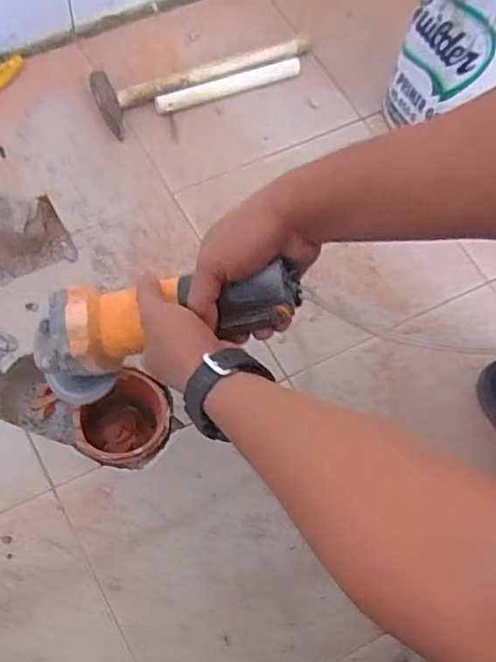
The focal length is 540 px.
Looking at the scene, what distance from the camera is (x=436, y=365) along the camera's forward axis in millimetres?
695

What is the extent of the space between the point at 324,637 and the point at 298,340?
341 millimetres

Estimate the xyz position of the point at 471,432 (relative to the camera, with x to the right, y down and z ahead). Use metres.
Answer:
(0.260, 0.125, 0.655)

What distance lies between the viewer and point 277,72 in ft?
3.051

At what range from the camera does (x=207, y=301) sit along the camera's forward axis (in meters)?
0.447

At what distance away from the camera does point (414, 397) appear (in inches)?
26.46

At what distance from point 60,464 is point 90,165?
42.7 cm

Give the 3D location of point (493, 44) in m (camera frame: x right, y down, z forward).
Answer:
(0.268, -0.296, 0.762)

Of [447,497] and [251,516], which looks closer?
[447,497]

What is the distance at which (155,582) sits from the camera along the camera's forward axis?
50.6cm

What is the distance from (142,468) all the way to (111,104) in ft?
1.698

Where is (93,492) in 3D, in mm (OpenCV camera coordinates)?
(-168, 173, 552)

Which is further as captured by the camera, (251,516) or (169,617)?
(251,516)

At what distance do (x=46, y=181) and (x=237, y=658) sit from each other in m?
0.650

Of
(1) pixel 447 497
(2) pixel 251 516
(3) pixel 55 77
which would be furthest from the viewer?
(3) pixel 55 77

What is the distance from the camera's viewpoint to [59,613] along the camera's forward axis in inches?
18.64

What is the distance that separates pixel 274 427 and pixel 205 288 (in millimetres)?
157

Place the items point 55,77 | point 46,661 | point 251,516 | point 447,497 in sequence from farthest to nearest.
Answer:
point 55,77
point 251,516
point 46,661
point 447,497

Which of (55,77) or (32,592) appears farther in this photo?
(55,77)

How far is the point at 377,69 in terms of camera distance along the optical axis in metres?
1.055

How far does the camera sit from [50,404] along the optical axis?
2.183ft

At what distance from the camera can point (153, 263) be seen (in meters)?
0.734

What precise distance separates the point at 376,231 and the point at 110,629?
0.421 meters
